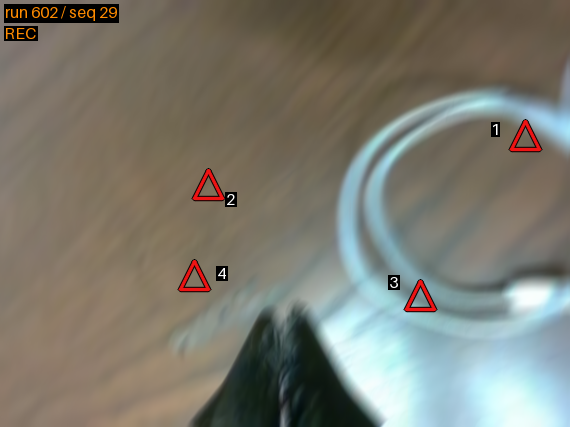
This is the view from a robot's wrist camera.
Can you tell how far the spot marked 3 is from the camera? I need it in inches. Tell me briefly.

Maybe 7.6 in.

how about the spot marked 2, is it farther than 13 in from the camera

no

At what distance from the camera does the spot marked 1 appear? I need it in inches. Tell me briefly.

6.6 in.

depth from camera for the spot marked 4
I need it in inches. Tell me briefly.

Looks like 8.9 in.

